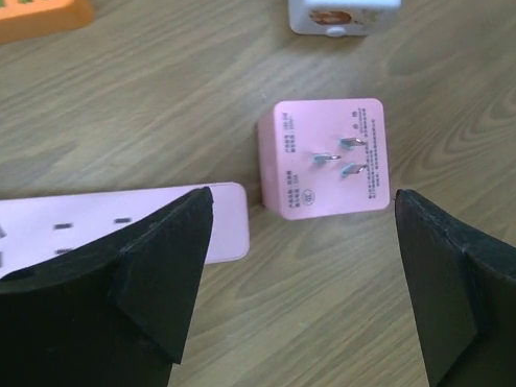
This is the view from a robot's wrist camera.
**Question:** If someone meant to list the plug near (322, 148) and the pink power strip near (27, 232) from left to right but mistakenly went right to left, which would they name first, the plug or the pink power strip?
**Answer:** the plug

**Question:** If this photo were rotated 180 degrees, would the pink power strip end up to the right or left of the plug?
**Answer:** right

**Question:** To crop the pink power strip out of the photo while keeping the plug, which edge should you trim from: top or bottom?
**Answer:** bottom

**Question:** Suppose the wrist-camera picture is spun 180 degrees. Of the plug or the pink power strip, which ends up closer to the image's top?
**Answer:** the pink power strip

